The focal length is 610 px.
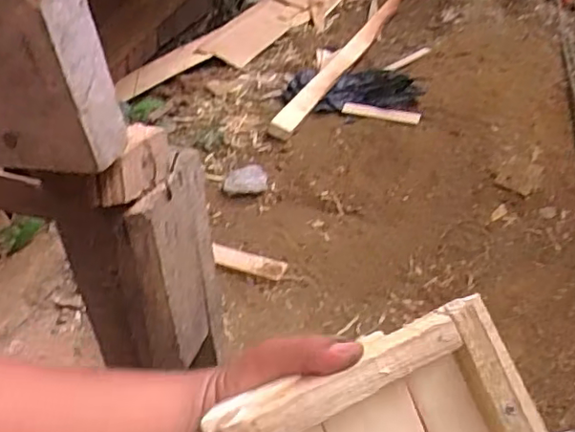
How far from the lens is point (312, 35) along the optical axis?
1.800 metres

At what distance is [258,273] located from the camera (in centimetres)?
94.2

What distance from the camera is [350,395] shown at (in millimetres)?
324

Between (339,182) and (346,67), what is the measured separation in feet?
1.634

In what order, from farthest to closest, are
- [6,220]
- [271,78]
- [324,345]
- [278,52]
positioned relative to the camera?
[278,52], [271,78], [6,220], [324,345]

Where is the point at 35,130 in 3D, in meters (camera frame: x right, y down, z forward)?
(-0.159, -0.054, 0.384)

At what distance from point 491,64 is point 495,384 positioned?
1320mm

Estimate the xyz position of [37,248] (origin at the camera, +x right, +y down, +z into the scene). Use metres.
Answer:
(-0.389, 0.051, 0.945)

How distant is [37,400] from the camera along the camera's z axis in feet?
1.022

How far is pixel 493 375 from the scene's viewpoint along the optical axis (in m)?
0.335

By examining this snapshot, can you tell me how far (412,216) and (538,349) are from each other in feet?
1.003

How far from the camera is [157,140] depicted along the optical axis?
0.474 m

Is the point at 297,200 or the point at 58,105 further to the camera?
the point at 297,200

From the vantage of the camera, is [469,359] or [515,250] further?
[515,250]

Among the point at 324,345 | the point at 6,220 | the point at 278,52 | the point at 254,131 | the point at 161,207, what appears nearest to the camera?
the point at 324,345

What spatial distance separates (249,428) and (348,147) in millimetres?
923

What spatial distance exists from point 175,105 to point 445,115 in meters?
0.595

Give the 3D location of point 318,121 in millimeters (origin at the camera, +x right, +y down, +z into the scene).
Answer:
(65, -197, 1273)

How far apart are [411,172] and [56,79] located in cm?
83.8

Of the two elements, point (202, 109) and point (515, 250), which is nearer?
point (515, 250)

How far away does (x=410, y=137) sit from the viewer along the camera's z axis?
1.208 metres

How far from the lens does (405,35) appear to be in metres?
1.768

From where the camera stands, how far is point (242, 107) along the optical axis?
1.363 meters
